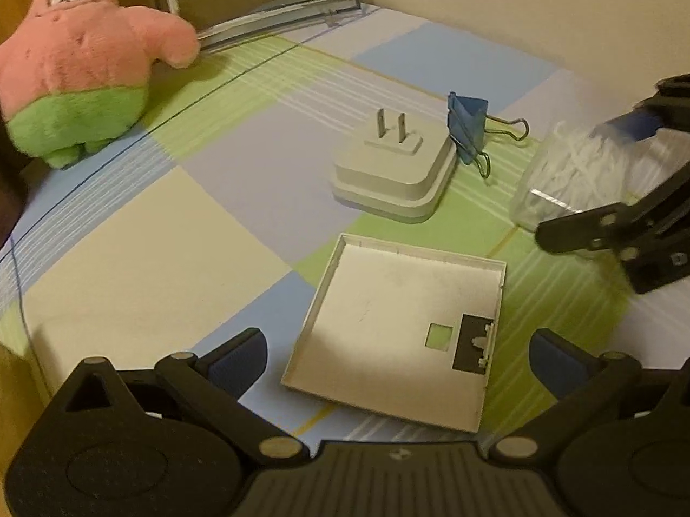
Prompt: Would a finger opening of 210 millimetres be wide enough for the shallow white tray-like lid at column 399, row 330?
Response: yep

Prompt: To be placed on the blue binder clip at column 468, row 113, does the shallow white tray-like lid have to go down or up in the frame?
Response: up

